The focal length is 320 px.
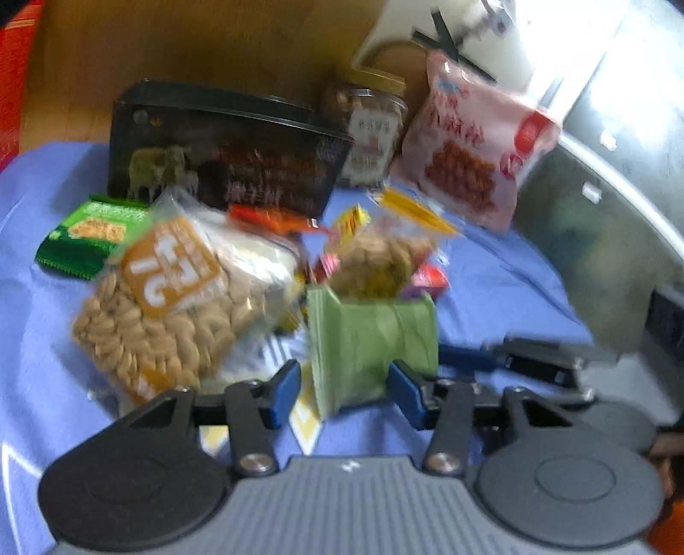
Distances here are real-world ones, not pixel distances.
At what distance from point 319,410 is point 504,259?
1.165 feet

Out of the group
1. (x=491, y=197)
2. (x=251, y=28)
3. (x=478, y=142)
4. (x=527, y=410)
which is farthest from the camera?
(x=491, y=197)

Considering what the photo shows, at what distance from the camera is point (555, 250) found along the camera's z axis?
20.29 inches

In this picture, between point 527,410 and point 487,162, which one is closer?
point 527,410

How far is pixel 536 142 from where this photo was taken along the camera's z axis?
1.227 feet

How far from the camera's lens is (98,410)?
11.0 centimetres

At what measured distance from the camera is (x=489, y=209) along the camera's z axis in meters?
0.440

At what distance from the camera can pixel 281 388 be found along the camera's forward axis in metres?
0.103

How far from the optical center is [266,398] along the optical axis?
0.310 feet

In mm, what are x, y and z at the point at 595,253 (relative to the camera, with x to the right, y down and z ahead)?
(449, -70, 450)

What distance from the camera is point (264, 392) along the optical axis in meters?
0.097

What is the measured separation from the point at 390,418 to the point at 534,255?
16.89 inches

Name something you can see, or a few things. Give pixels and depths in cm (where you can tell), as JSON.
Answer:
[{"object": "nut jar", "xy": [372, 127], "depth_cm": 32.5}, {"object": "black box", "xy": [222, 157]}, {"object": "pink bag", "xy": [475, 157], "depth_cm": 39.1}, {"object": "light green snack packet", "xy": [367, 337]}, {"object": "blue tablecloth", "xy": [505, 290], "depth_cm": 35.0}, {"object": "orange label", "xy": [167, 308]}]

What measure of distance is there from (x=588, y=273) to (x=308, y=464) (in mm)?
604

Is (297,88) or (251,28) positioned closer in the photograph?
(251,28)

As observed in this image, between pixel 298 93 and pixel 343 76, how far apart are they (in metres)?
0.074

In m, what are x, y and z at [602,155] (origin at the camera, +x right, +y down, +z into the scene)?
(0.470, -0.254, 0.409)

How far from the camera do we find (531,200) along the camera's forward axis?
21.50 inches
